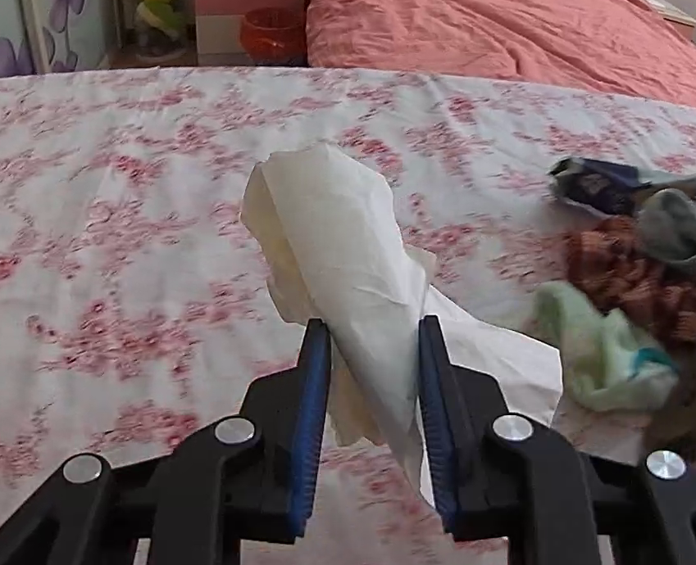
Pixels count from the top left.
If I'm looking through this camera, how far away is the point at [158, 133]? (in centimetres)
Looks like 33 centimetres.
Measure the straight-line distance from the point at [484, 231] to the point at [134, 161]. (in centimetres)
Around 23 centimetres.
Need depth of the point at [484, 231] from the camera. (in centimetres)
The camera is 29 centimetres from the point at [484, 231].
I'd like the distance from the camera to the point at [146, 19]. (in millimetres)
Estimated at 1831 millimetres.
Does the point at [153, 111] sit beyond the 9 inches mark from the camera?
yep
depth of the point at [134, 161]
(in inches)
It's about 12 inches away.
